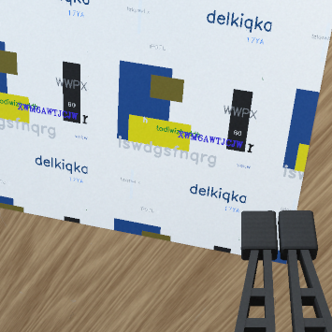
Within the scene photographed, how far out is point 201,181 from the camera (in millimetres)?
254

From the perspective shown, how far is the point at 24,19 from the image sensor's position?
0.833 ft

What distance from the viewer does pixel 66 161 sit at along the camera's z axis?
0.278 metres

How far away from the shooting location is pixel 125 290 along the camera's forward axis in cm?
29.9

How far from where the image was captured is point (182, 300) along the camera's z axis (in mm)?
288

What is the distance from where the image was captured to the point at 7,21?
0.845 feet

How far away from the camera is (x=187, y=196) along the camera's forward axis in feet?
0.854
